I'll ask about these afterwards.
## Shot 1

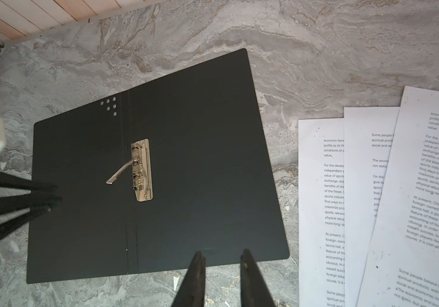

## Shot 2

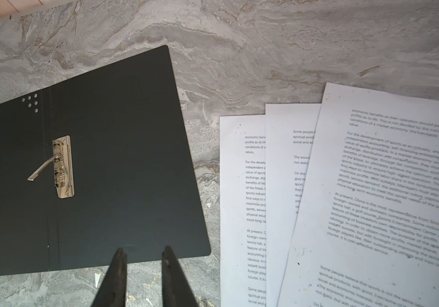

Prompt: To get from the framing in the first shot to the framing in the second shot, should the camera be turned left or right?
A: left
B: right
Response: B

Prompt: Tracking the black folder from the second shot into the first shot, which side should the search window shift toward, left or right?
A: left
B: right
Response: B

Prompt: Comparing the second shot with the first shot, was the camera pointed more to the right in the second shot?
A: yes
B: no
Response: A

